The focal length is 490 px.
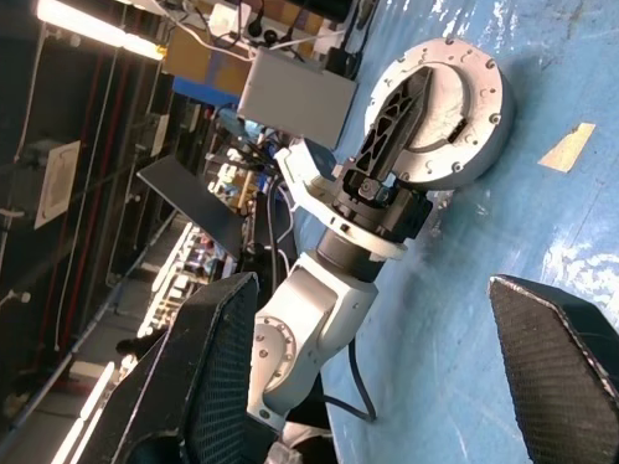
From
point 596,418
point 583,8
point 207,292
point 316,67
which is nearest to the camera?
point 596,418

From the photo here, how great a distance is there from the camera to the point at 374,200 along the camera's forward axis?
292 millimetres

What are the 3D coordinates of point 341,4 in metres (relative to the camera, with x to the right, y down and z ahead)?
(0.066, -0.457, 0.987)

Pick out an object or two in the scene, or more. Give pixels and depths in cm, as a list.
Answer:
- lid (488, 70): 26.7 cm

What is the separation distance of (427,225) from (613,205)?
0.524ft

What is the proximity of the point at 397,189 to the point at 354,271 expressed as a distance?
61 millimetres

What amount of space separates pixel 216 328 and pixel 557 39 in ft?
0.873

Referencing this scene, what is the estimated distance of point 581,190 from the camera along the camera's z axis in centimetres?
20.7

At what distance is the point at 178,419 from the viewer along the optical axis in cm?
6.0

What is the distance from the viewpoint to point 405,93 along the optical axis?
281mm

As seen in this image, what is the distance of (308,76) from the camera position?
71.4cm

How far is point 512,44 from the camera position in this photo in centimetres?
30.9

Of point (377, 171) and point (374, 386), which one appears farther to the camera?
point (374, 386)

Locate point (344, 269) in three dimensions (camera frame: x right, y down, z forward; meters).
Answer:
(0.023, 0.025, 0.318)

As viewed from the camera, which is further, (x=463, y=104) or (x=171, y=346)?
(x=463, y=104)

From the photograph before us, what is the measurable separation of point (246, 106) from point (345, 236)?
46.3 cm

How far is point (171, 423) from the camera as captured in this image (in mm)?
60

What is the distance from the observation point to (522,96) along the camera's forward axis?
27.7 centimetres
